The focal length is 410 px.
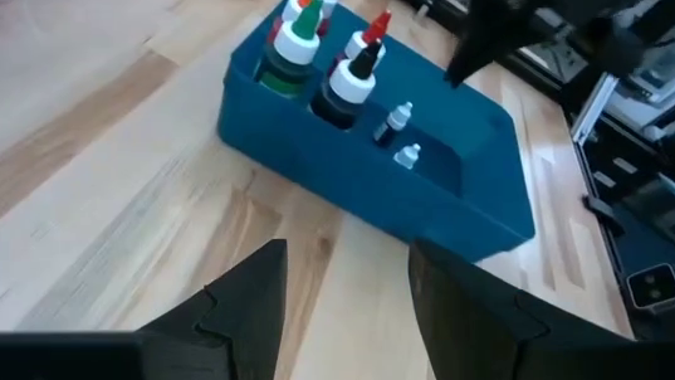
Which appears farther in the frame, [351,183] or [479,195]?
[479,195]

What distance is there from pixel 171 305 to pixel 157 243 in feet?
0.127

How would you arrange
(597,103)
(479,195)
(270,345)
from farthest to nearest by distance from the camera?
(597,103) → (479,195) → (270,345)

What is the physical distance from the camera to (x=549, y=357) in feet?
0.176

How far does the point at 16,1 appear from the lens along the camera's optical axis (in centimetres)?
28.9

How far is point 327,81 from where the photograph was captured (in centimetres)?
27.0

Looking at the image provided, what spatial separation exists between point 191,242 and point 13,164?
0.358 feet

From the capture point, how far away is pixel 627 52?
0.974 ft

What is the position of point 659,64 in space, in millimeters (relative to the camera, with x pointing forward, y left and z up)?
(2936, -2237, 872)

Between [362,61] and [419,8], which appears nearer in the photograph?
[362,61]

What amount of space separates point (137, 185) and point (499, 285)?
23.4 centimetres

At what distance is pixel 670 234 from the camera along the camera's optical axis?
1452mm

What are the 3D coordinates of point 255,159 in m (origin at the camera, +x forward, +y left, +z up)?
(0.309, 0.063, 0.024)

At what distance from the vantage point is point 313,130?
0.896 ft

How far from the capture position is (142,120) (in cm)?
28.2

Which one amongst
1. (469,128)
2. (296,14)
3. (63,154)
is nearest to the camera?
(63,154)

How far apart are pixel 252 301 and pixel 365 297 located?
0.225 meters

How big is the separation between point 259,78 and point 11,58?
6.60 inches

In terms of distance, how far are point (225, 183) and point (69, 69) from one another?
138 mm

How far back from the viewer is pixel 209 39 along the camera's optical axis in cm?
37.5

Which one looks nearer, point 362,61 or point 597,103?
point 362,61

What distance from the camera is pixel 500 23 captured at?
12.11 inches

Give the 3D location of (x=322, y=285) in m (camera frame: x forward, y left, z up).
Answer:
(0.274, 0.011, -0.064)
